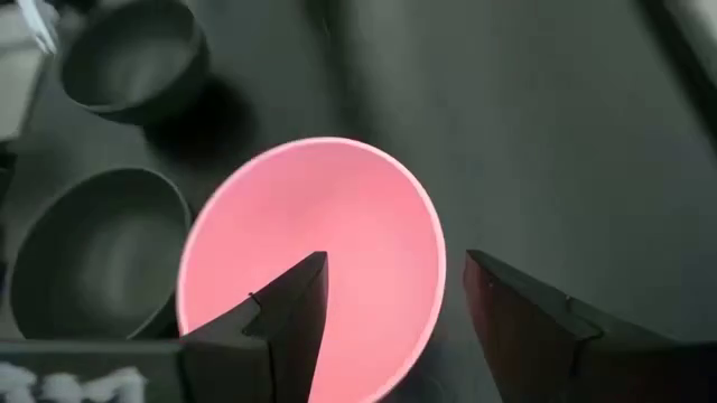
the pink bowl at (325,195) offset from the fingertips along pointing direction (inches): 5.4
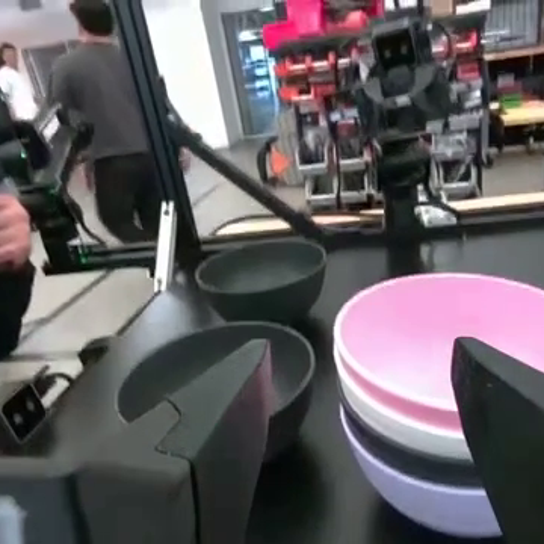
the black bowl at (266,292) offset from the fingertips along pointing direction (inches): 14.1
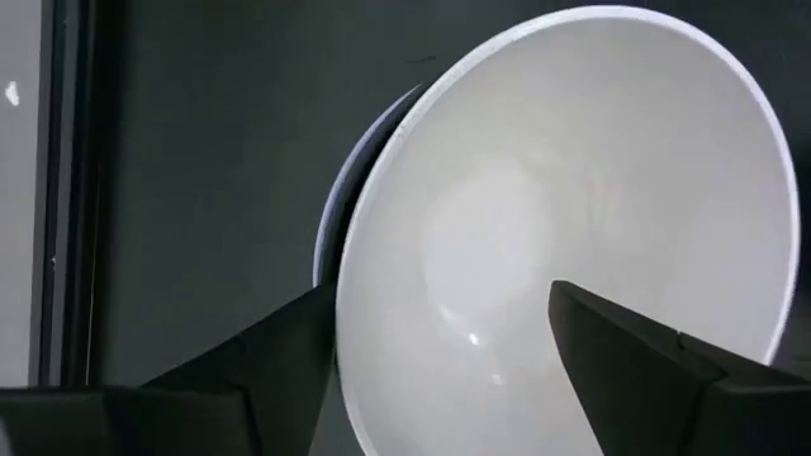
the white bowl at (584,164) offset from the fingertips along pointing direction (inches): 2.4
